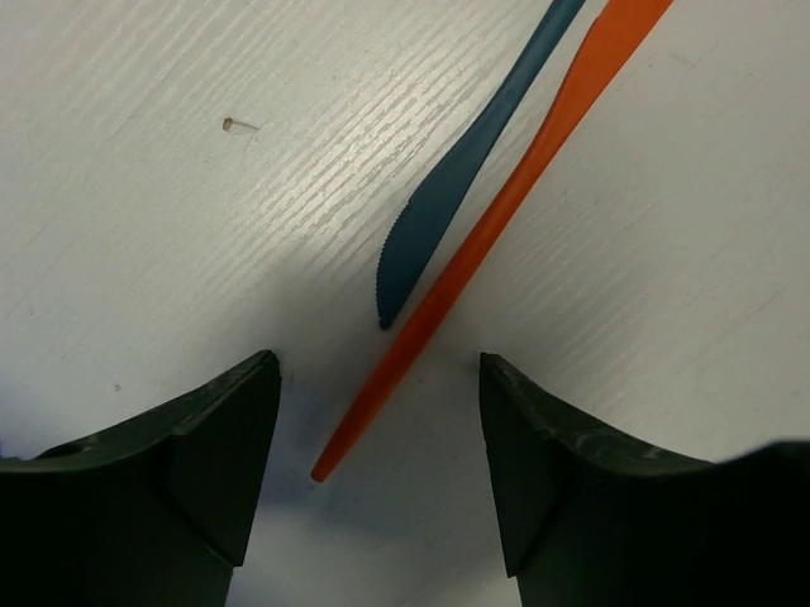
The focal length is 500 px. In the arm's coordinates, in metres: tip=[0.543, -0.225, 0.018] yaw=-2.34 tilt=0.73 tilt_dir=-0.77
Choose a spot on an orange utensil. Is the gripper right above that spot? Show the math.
Orange utensil: at (625, 22)
Spot straight below the gripper: (377, 363)
Error right in the picture ≈ 0.068 m
Error up in the picture ≈ 0.095 m
Picture right, in the arm's axes = (cos(yaw), sin(yaw)) = (cos(-2.34), sin(-2.34)) = (-0.696, -0.718)
Picture up, in the arm's axes = (-sin(yaw), cos(yaw)) = (0.718, -0.696)
Move = error right * picture right + error up * picture up = 0.068 * (-0.696, -0.718) + 0.095 * (0.718, -0.696) = (0.021, -0.115) m
New position = tip + move = (0.543, -0.225) + (0.021, -0.115) = (0.564, -0.340) m
Distance to move = sqrt(0.021^2 + (-0.115)^2) = 0.117 m
Lined up (within 0.02 m)? 0.117 >= 0.02, so no
